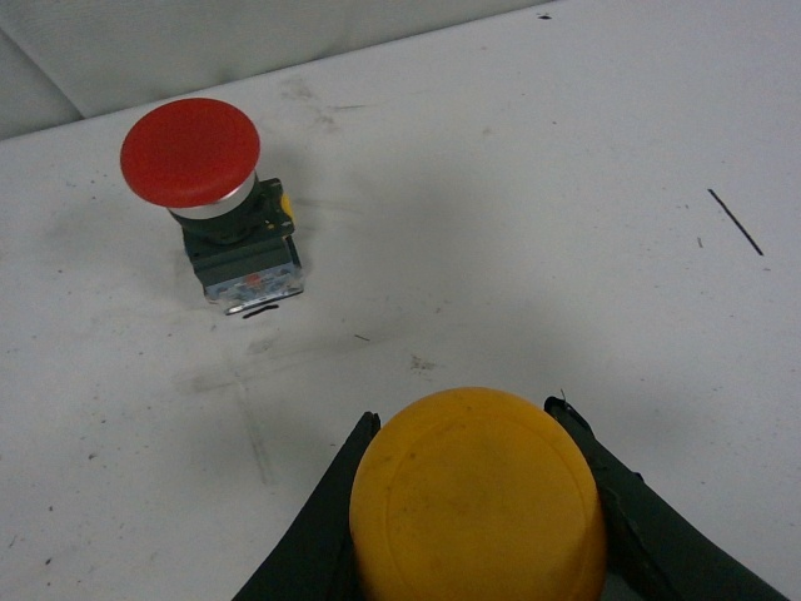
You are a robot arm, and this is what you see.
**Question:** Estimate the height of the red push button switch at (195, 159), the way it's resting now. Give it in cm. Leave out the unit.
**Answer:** 7.5

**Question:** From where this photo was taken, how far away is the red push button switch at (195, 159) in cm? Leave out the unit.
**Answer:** 13.8

